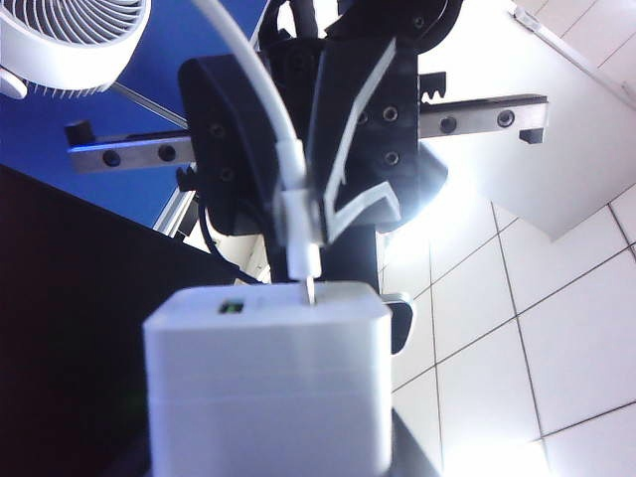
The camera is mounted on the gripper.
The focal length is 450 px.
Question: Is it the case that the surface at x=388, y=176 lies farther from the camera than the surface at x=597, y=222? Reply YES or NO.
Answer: NO

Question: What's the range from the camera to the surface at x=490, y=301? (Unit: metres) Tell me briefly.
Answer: The z-distance from the camera to the surface at x=490, y=301 is 2.87 m.

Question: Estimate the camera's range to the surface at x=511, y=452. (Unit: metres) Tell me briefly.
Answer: The camera is separated from the surface at x=511, y=452 by 2.22 m.

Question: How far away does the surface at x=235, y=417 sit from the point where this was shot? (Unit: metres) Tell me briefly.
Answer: The surface at x=235, y=417 appears at a camera distance of 0.08 m.

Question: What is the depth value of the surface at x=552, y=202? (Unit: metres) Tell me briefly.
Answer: The surface at x=552, y=202 has a depth from the camera of 2.69 m.

